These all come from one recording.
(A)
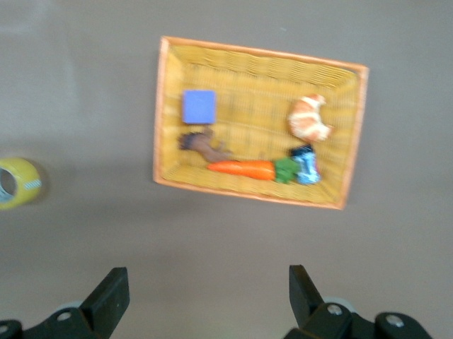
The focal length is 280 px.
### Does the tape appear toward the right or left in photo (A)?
left

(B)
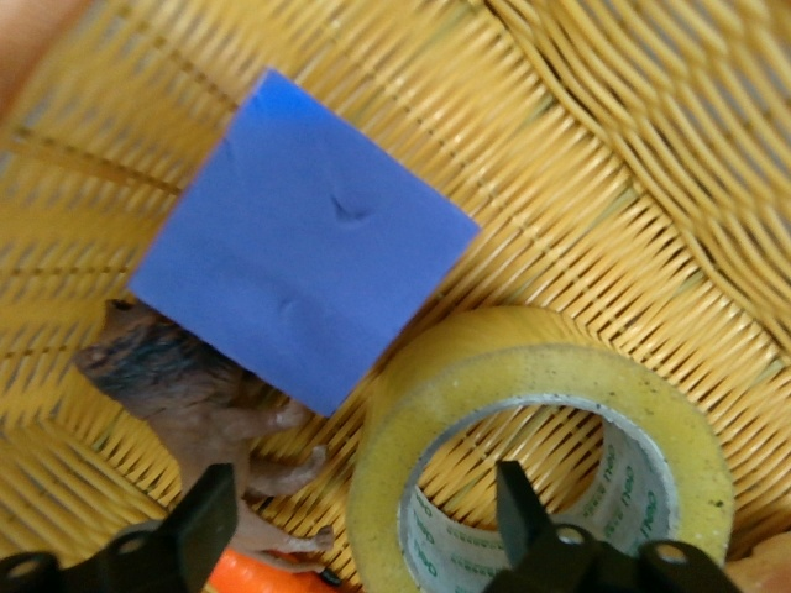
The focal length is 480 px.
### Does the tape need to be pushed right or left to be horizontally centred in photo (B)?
left

